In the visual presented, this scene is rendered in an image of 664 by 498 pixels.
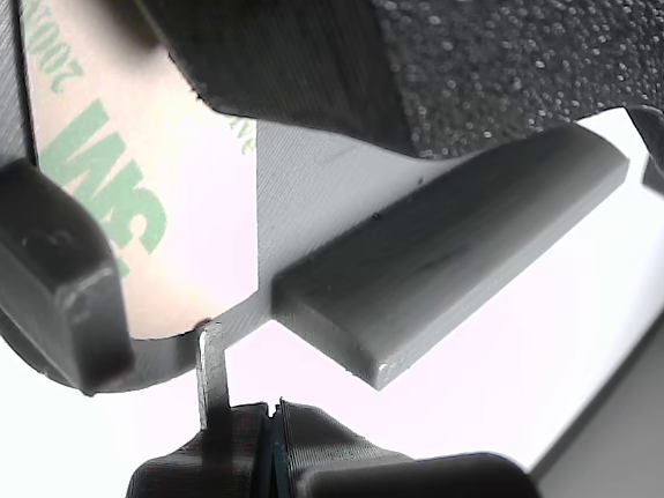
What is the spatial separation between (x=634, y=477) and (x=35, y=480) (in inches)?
30.23

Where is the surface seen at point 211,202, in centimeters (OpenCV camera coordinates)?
(-1.5, -0.6, 9.9)

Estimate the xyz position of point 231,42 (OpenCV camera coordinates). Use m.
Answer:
(-0.008, -0.017, 0.063)

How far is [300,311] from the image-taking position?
4.63 inches

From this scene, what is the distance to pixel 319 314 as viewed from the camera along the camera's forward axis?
0.115 m

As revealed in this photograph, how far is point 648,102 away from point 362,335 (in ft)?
0.185

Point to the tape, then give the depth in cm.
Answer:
[137, 201], 8.9 cm

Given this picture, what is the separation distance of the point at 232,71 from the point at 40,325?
28 millimetres

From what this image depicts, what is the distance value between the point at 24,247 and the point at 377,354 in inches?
2.39

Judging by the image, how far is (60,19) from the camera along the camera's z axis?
69 millimetres

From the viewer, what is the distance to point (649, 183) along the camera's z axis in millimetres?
488

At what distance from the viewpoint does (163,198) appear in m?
0.092

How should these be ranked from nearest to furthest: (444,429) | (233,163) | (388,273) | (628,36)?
1. (628,36)
2. (233,163)
3. (388,273)
4. (444,429)

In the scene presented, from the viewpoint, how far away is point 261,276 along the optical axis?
11.7 cm

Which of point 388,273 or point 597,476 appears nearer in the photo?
point 388,273

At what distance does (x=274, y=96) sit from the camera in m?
0.068

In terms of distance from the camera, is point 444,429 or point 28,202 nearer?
point 28,202

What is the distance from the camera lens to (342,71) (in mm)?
61
